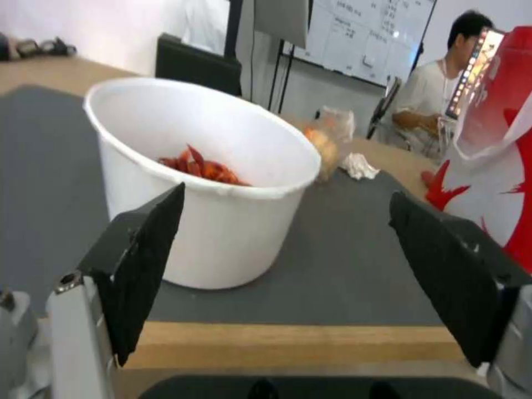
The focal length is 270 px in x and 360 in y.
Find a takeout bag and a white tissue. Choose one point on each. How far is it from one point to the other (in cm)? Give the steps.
Takeout bag: pixel (481, 184), depth ≈ 49.1 cm
White tissue: pixel (355, 164), depth ≈ 56.4 cm
Difference across the image ≈ 21.2 cm
Depth difference = 56.4 − 49.1 = 7.3 cm
Distance = √(difference across the image² + depth difference²) = √(21.2² + 7.3²) = 22.4 cm
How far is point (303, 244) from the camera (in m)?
0.348
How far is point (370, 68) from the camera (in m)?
3.026
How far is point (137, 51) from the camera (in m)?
0.694
